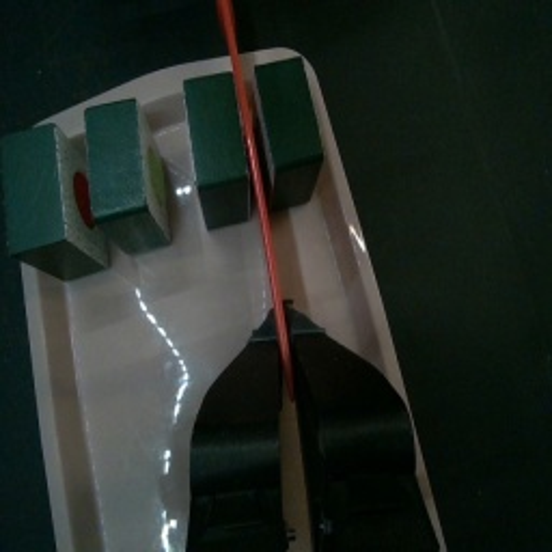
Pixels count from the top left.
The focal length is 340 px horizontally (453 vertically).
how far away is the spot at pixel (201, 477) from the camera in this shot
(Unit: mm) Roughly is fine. 70mm
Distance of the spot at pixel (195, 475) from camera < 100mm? yes
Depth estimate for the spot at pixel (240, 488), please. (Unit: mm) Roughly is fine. 71mm
